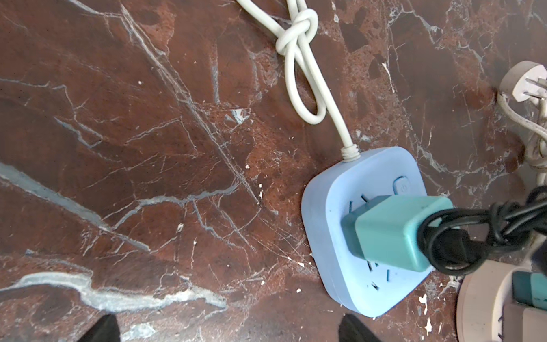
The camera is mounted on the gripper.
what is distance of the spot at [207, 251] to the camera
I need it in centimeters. About 16.6 centimeters
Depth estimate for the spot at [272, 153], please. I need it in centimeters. About 19.6 centimeters
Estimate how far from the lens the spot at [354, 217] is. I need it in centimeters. About 17.9 centimeters
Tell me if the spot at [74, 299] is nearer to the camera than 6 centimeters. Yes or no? No
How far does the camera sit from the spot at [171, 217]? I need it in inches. About 6.1 inches
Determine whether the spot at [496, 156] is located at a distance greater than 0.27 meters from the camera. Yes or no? Yes
